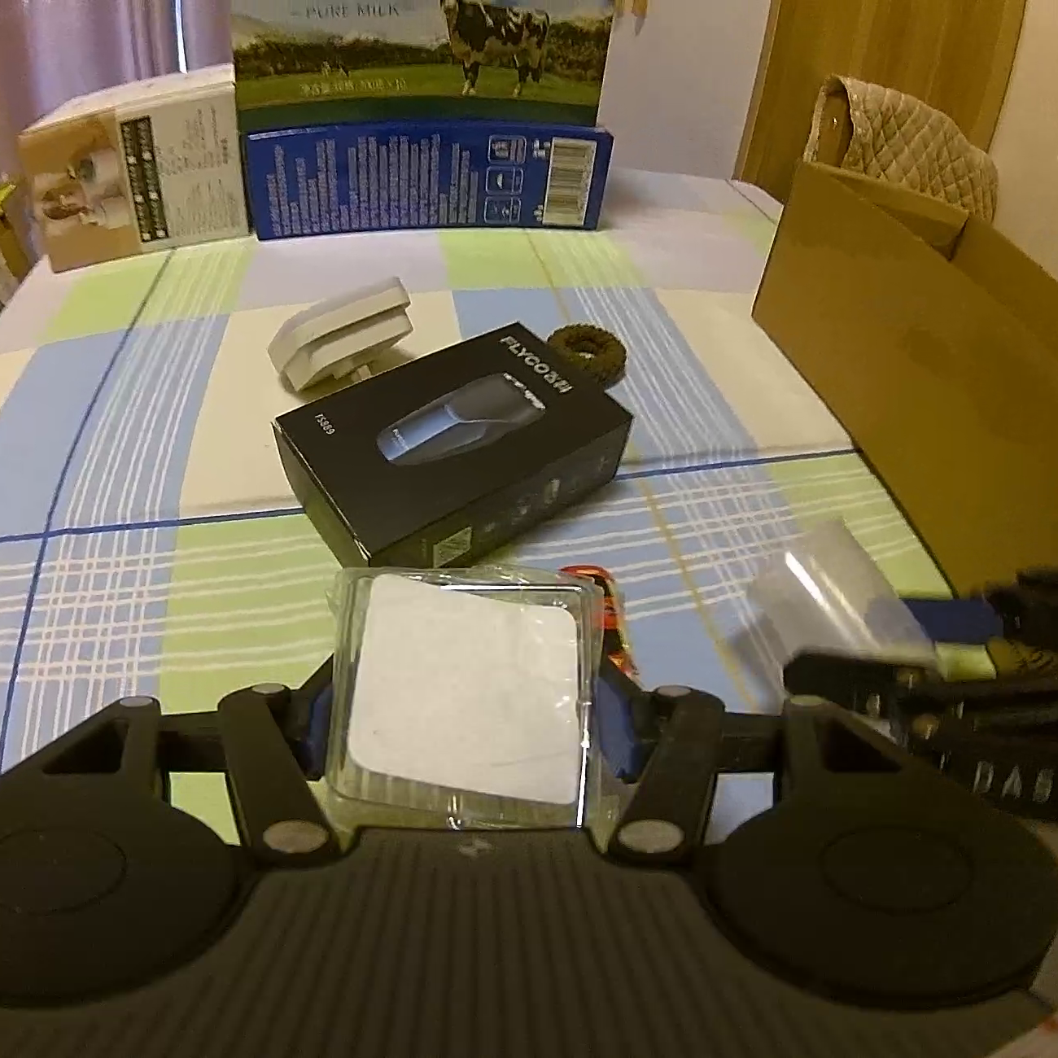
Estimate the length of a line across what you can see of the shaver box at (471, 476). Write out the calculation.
True size ≈ 8.8 cm
Opposite edges: (423, 356), (499, 546)
Apparent size = √((499 - 423)² + (546 - 356)²) = 205 px
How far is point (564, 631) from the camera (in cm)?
14.0
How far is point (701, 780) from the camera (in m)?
0.071
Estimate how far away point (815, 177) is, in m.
0.290
